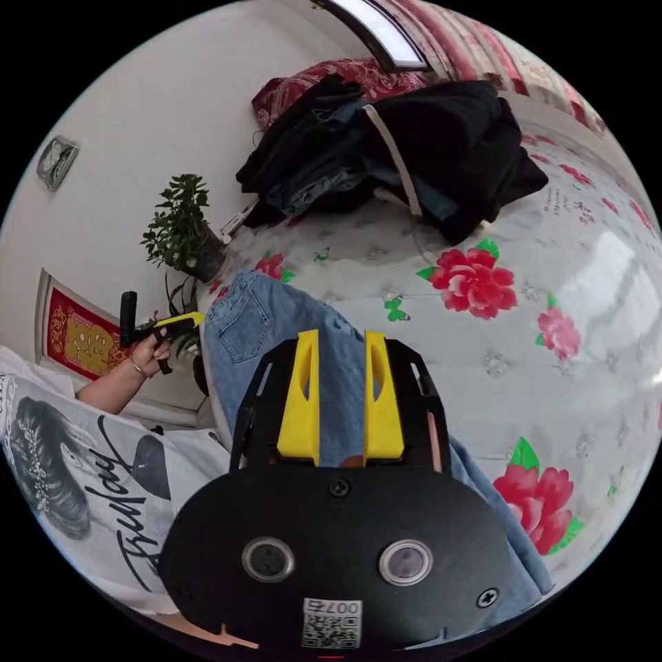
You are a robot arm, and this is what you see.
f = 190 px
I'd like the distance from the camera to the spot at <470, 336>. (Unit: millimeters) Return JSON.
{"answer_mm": 216}
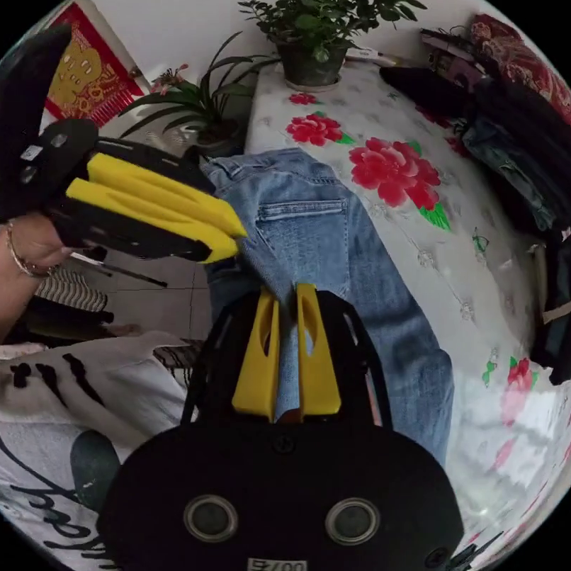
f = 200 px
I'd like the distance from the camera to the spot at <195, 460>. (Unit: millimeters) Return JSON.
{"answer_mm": 37}
